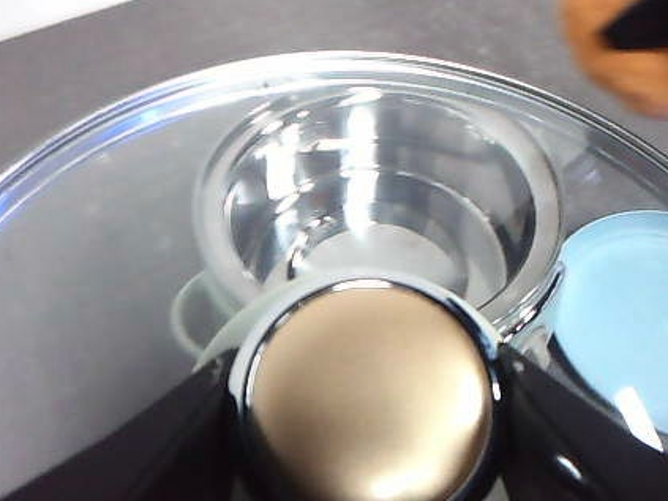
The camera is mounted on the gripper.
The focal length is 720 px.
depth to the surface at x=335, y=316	11.2 centimetres
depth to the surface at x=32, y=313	58.3 centimetres
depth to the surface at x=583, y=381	51.7 centimetres
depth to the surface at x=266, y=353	11.0 centimetres
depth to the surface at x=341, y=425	10.3 centimetres
